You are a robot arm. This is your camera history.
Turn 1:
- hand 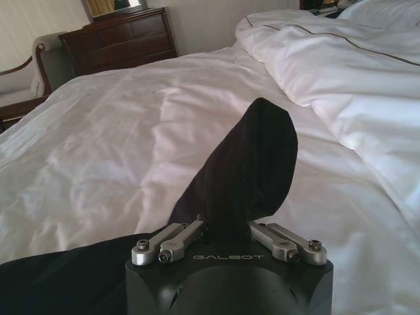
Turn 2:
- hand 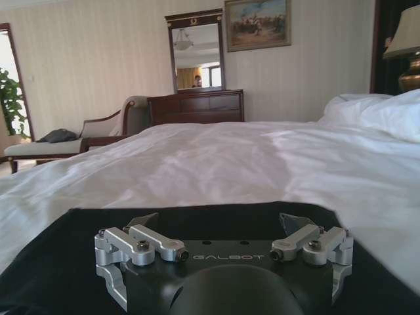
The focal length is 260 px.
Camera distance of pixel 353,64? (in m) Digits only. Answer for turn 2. 3.148
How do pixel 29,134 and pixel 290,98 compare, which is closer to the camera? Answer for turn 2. pixel 290,98
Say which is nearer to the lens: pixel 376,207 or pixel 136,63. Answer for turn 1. pixel 376,207
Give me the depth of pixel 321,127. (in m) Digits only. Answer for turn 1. 0.490
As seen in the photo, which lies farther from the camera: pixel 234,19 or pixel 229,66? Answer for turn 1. pixel 234,19
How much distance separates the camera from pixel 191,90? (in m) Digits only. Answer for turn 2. 3.473
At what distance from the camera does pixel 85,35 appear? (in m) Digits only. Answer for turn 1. 2.714
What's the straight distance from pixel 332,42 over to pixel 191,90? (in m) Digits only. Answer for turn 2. 1.863
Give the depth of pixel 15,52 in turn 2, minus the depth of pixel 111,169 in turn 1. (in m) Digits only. 3.183
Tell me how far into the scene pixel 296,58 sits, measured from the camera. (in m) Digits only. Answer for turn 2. 3.234
